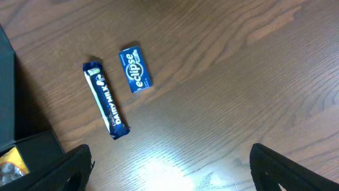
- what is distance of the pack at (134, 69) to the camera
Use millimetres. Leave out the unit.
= 305
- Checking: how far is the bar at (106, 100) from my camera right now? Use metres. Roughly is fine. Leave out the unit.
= 0.30
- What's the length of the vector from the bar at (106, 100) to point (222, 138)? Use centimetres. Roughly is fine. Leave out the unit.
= 23
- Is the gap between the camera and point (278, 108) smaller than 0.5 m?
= yes
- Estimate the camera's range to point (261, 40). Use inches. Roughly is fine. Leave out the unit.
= 13
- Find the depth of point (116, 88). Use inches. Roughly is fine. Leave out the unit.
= 13
